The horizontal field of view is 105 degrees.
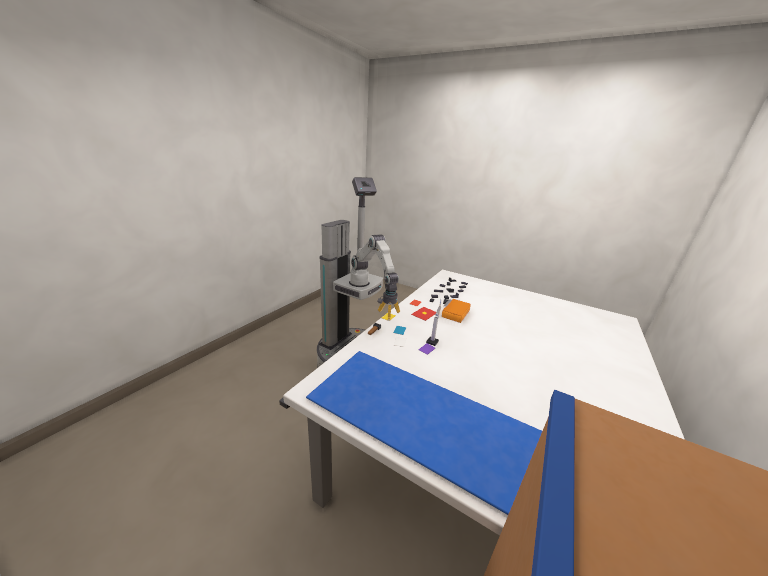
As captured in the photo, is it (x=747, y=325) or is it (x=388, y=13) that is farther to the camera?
(x=388, y=13)

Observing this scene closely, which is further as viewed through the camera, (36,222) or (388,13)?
(388,13)

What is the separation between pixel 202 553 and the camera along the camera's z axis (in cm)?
136.9

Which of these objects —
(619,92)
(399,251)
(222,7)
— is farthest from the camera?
(399,251)

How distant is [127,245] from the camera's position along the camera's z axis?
196.4cm

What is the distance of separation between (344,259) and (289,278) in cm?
131.0

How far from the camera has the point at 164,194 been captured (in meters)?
2.068

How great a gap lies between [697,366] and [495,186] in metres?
2.241

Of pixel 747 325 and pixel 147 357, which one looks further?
pixel 147 357

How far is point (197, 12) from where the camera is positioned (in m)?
1.956

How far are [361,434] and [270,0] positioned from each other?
301.3 cm

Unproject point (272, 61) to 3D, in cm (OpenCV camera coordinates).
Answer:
(-93.3, -189.6, 248.1)

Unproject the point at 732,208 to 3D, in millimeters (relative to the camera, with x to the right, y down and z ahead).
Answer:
(2507, -572, 2133)

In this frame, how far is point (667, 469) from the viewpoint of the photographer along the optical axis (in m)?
0.499

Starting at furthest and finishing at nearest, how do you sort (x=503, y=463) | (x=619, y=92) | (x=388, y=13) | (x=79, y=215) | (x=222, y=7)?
(x=619, y=92) → (x=388, y=13) → (x=222, y=7) → (x=79, y=215) → (x=503, y=463)

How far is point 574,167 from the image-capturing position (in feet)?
9.296

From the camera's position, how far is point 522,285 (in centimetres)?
344.1

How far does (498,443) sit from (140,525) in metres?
1.756

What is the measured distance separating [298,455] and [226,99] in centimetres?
258.8

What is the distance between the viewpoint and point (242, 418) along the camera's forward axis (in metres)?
2.049

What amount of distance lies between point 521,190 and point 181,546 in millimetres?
3711

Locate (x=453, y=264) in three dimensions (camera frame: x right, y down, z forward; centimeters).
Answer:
(88.9, -30.1, 379.2)

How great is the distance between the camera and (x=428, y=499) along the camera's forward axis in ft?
5.395
